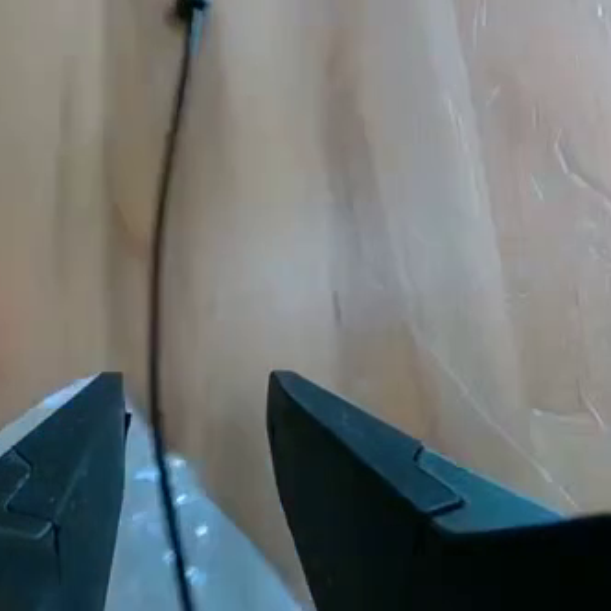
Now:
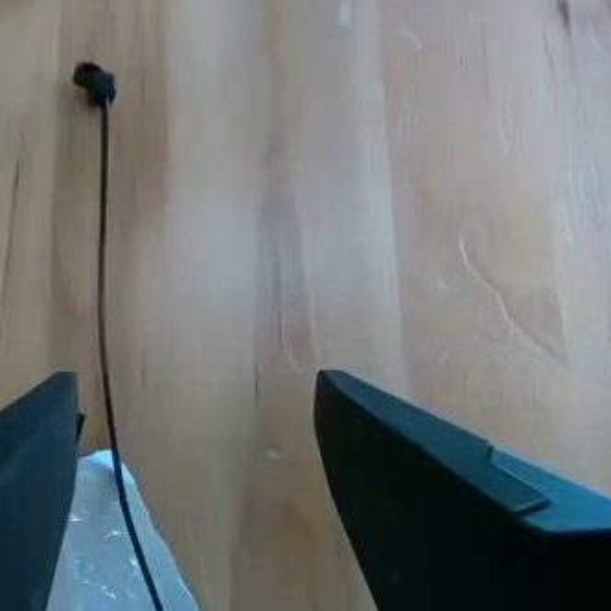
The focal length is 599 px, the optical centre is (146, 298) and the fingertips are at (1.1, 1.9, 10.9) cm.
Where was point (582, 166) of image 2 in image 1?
out of view
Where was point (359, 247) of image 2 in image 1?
[441, 170]
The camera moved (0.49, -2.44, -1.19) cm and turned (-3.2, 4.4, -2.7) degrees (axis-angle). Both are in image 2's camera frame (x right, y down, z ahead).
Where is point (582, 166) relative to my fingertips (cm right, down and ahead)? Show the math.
Same point in image 1: out of view, so can't triangulate
Estimated depth ≈ 16.3 cm
Right of the camera ≈ 12.0 cm
Down from the camera ≈ -3.7 cm
Offset = (right, down, depth) − fingertips = (12.0, -3.7, 16.3) − (1.1, 1.9, 10.9) = (10.9, -5.6, 5.4) cm
Would the fingertips close on that exact spot? no
